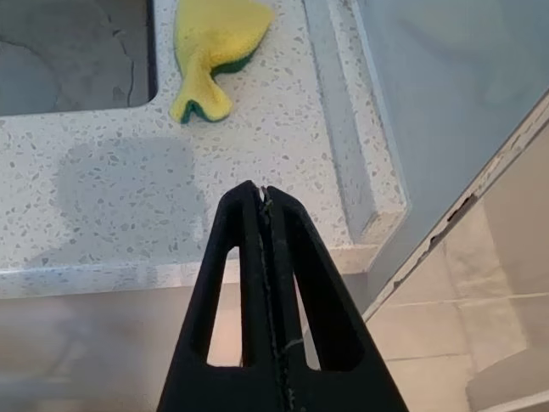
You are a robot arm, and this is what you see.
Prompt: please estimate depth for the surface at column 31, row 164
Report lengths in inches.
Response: Somewhere near 12.3 inches.

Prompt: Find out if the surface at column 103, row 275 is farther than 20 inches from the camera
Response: No

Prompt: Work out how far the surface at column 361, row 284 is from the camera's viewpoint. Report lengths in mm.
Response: Around 350 millimetres.

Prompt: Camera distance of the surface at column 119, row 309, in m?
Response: That's 0.390 metres.

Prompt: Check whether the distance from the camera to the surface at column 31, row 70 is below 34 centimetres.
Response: No

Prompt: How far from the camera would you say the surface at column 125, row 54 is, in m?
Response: The surface at column 125, row 54 sits about 0.609 metres away.

